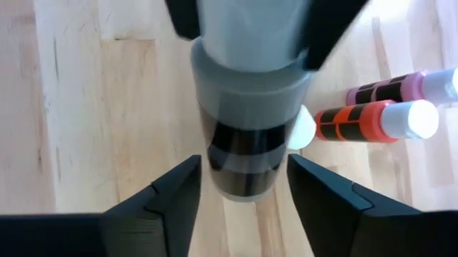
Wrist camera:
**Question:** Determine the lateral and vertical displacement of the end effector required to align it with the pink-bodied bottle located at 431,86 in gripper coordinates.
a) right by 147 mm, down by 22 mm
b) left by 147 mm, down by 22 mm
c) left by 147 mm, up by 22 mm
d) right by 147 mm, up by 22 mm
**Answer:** d

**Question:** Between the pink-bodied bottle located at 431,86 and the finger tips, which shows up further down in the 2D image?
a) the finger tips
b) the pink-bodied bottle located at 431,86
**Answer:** a

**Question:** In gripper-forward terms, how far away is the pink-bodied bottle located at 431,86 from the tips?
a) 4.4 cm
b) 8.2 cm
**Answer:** b

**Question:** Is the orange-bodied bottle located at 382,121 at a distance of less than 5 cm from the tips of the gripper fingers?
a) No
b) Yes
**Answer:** a

